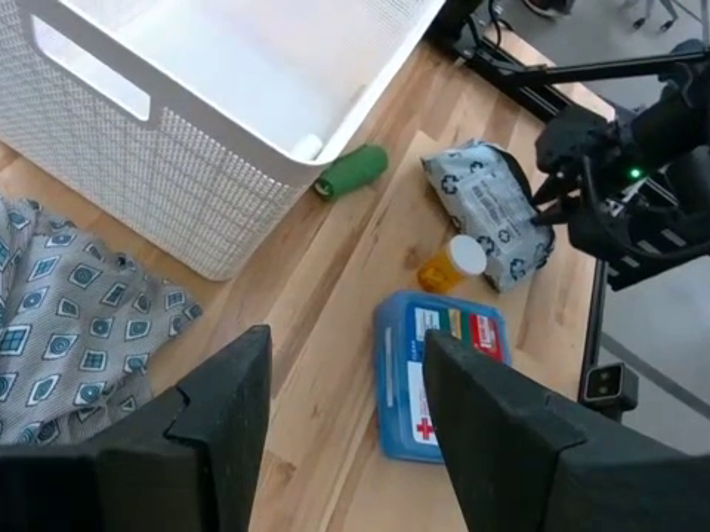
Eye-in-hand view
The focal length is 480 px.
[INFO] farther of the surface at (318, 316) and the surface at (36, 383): the surface at (318, 316)
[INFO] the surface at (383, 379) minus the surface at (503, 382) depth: 36.9 cm
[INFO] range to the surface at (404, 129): 65.3 cm
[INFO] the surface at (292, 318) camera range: 45.7 cm
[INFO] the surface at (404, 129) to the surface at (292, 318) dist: 33.0 cm
